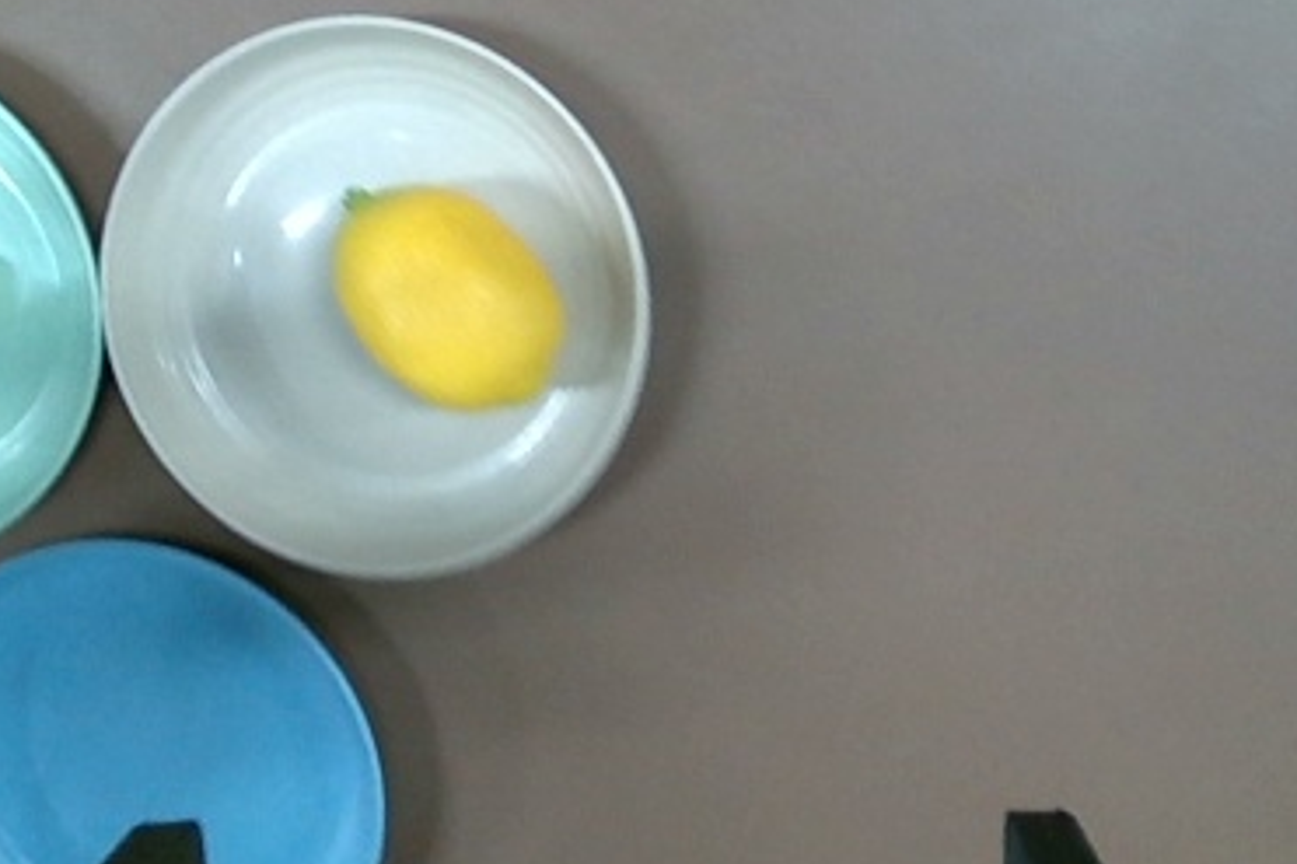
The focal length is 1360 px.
Operator: Can you estimate how wide the lemon actually is?
Robot: 7.1 centimetres
Operator: how far away is the lemon at (x=449, y=299) from the round blue plate at (x=99, y=687)
Robot: 22.5 centimetres
Operator: What distance separates the round blue plate at (x=99, y=687) from the camera?
Robot: 51.4 centimetres
